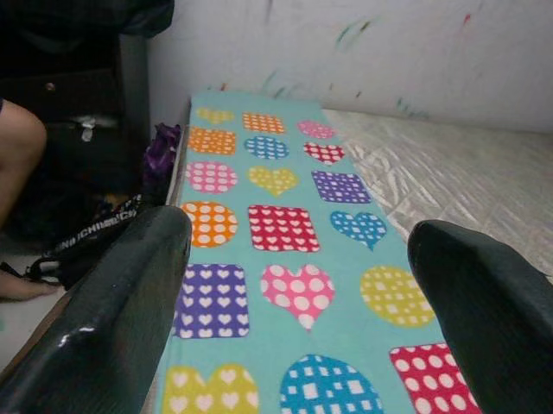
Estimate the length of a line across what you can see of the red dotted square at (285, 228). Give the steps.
Real size ~ 13.0 cm
Opposite edges: (251, 228), (314, 229)
Size in the image = sqrt((314 - 251)**2 + (229 - 228)**2) = 63 px
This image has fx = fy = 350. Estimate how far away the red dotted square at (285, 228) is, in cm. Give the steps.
Depth = focal length * real size / size in the image = 350 * 13.0 / 63 = 72.2 cm
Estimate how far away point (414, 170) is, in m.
1.040
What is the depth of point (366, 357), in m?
0.500
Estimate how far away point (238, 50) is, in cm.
121.2
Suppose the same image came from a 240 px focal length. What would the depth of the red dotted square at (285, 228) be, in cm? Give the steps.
Depth = focal length * real size / size in the image = 240 * 13.0 / 63 = 49.5 cm
